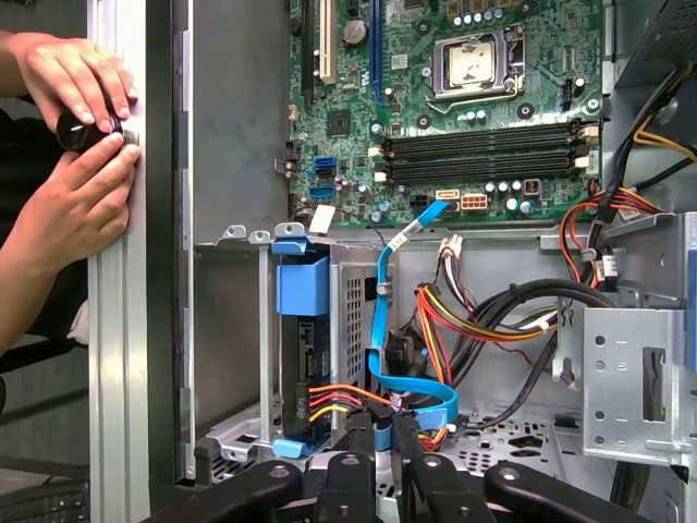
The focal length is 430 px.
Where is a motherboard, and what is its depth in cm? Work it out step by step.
Location: (463, 102)
Endpoints: (289, 113), (599, 113)
Apparent size = 599 - 289 = 310 px
Physical size ~ 24.4 cm
Distance = focal length * physical size / apparent size = 430 * 24.4 / 310 = 33.8 cm
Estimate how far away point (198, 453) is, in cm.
23.5
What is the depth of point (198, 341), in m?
0.264
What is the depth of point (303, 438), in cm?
22.9
